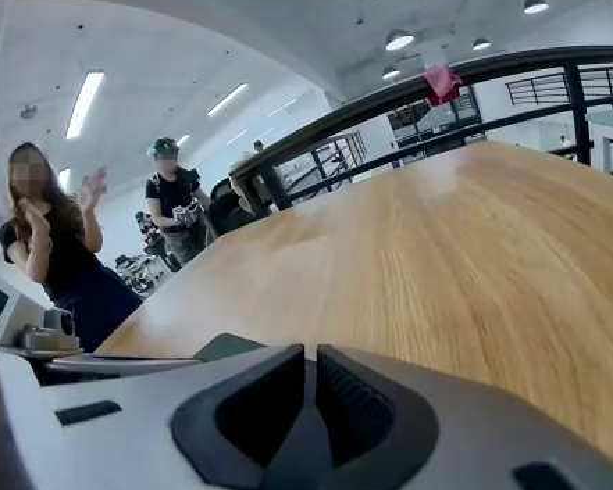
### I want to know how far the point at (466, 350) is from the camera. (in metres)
It's roughly 0.110 m from the lens.

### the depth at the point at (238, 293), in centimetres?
It's 35.1 cm away.

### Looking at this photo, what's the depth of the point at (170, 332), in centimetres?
Maybe 33.0 cm.

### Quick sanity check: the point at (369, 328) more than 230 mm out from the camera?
No

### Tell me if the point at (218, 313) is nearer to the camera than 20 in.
Yes

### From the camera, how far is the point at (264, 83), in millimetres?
5199 mm or so.

